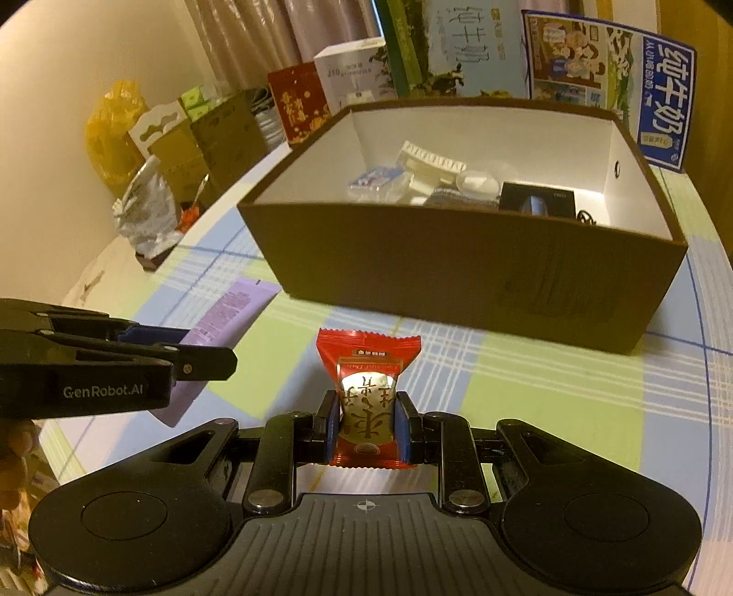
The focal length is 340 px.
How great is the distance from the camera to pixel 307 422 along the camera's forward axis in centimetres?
9.7

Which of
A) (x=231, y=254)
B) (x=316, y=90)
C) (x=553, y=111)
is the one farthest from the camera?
(x=316, y=90)

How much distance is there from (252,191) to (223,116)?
3.658 feet

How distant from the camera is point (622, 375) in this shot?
0.700ft

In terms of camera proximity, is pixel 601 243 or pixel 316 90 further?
pixel 316 90

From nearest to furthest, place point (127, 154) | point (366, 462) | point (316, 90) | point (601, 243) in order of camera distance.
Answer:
point (366, 462) → point (601, 243) → point (316, 90) → point (127, 154)

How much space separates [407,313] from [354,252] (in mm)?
74

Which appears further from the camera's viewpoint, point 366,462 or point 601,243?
point 601,243

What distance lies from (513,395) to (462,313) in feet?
0.25

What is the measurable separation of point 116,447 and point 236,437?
0.31 meters

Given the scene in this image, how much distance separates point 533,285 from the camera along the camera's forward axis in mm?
212

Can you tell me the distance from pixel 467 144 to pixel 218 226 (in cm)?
38.8

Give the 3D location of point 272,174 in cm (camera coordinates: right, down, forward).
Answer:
(-9.0, -13.7, 30.1)

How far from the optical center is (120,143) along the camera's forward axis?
1052 millimetres

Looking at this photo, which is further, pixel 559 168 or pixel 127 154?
pixel 127 154

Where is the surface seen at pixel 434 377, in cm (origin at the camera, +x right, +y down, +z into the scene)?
(5.3, 4.7, 25.9)

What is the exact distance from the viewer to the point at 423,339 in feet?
0.93

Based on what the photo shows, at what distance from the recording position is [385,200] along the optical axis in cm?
37.2

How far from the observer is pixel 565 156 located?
1.081 ft

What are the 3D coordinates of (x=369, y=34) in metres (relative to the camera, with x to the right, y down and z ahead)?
(0.015, -1.170, 1.066)

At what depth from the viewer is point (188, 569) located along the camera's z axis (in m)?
0.04

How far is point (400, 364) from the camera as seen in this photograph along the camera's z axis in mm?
142

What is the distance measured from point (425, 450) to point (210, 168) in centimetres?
126.1
